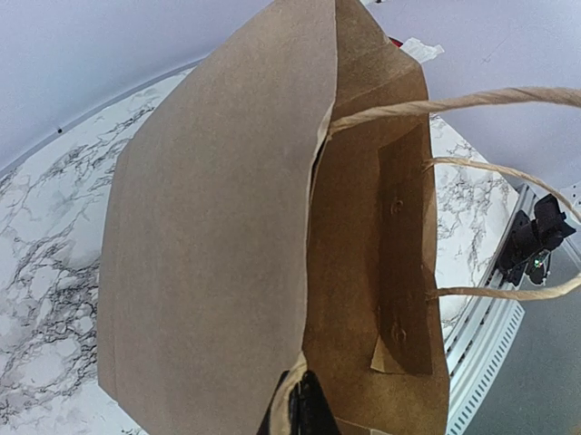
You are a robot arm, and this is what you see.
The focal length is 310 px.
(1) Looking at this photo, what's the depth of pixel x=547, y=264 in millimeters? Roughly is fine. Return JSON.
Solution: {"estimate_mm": 526}
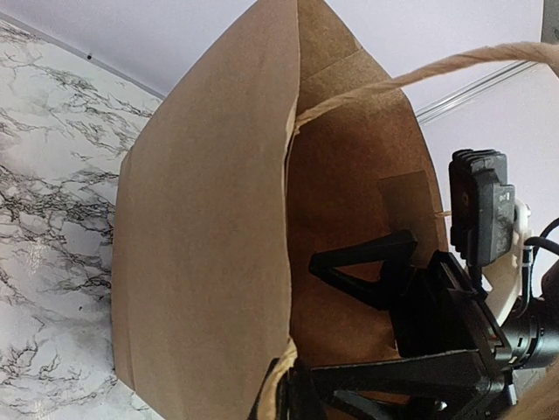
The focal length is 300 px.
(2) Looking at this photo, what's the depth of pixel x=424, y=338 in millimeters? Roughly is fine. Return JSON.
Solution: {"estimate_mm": 166}
